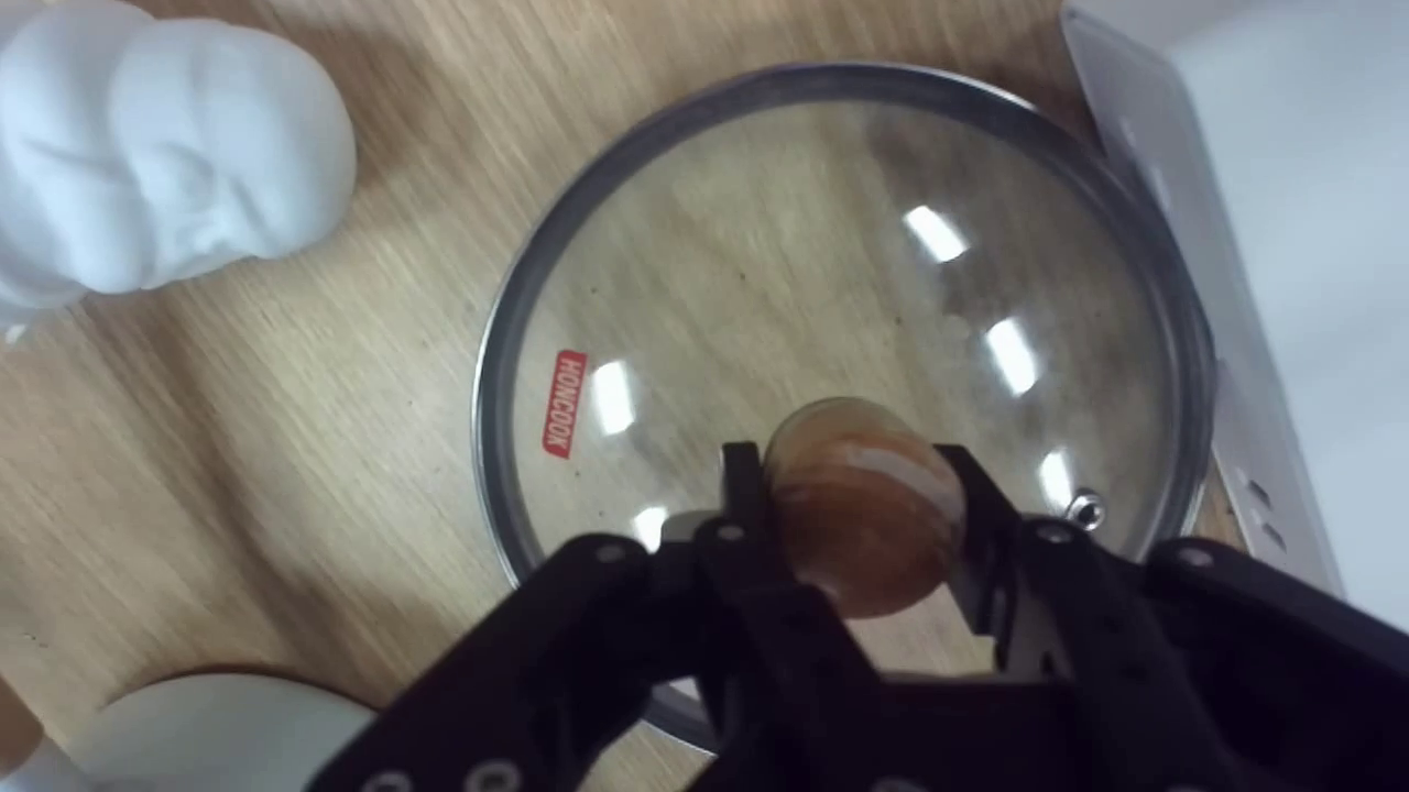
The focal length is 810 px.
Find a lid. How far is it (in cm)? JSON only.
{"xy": [849, 234], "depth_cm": 21.6}
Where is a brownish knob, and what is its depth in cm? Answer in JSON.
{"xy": [863, 485], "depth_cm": 13.8}
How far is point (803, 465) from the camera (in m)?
0.144
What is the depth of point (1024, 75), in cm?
20.0
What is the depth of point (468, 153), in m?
0.216
